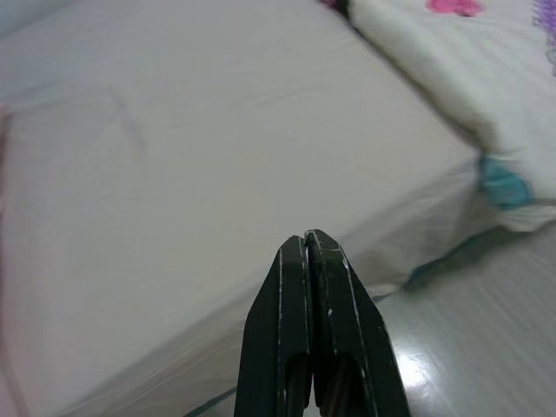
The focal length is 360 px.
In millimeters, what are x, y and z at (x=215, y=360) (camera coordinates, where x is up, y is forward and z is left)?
(-211, 503, 92)

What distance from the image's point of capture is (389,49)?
0.574 m

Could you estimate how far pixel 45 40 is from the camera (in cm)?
88.8

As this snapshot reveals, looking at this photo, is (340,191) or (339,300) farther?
(340,191)

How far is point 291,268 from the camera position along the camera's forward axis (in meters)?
0.085

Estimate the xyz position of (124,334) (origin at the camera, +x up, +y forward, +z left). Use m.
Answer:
(-0.166, 0.474, 0.207)

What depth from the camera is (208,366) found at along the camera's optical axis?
1.657 ft

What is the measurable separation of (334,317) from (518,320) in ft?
2.705

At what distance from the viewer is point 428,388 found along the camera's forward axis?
2.197 ft

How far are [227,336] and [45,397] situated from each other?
240 millimetres

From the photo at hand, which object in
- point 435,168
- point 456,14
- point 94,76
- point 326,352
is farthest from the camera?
point 94,76

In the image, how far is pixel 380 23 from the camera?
1.973 ft

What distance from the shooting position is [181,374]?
0.490 m

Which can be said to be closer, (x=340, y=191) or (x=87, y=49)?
(x=340, y=191)

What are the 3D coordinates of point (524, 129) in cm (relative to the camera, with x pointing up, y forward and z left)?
(10.8, 47.5, -32.6)

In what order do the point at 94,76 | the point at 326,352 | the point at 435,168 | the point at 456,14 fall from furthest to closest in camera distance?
the point at 94,76 → the point at 456,14 → the point at 435,168 → the point at 326,352

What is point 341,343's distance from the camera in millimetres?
66

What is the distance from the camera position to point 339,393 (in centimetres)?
6.6

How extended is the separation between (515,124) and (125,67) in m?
0.752

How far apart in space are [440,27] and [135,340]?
2.160 ft

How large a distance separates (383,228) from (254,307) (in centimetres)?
46.2

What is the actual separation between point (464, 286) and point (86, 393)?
0.726 m

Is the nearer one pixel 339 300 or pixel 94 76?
pixel 339 300
